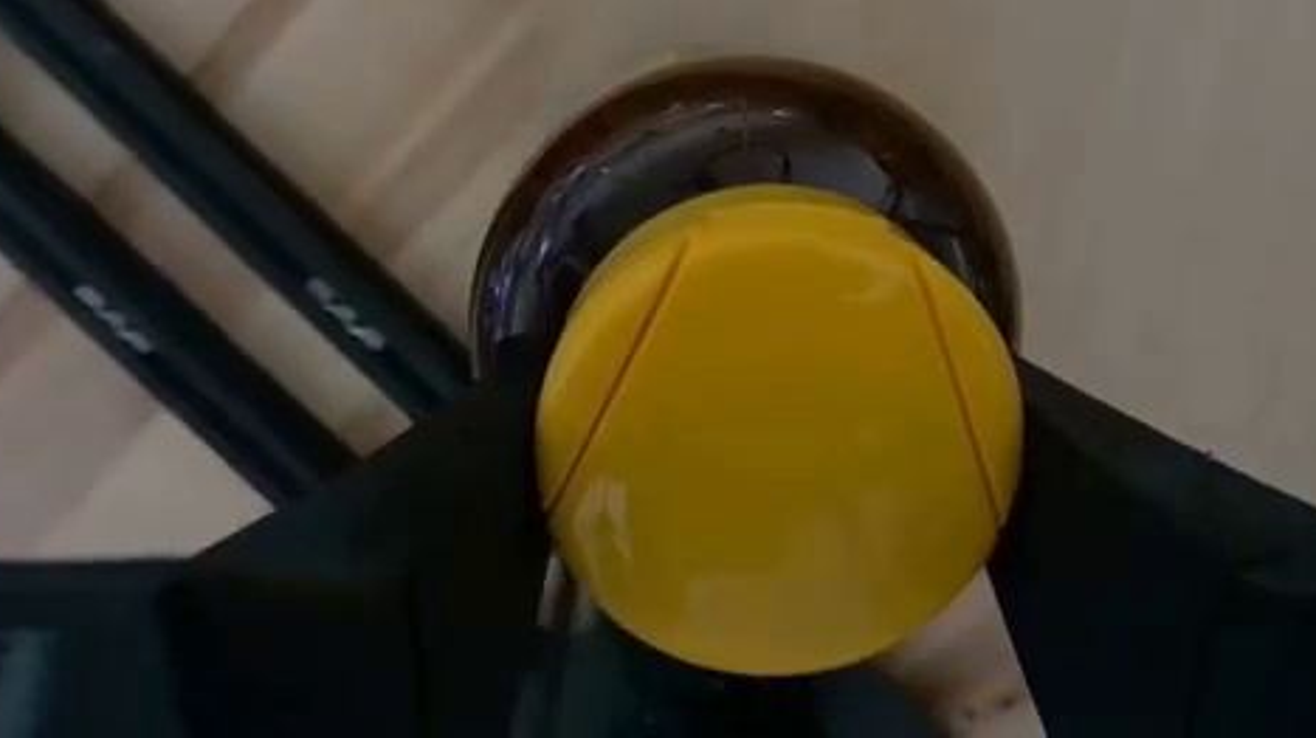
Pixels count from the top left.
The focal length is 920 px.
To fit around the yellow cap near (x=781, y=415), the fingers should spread 4.4 cm.
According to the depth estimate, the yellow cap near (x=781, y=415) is 8.2 cm from the camera.
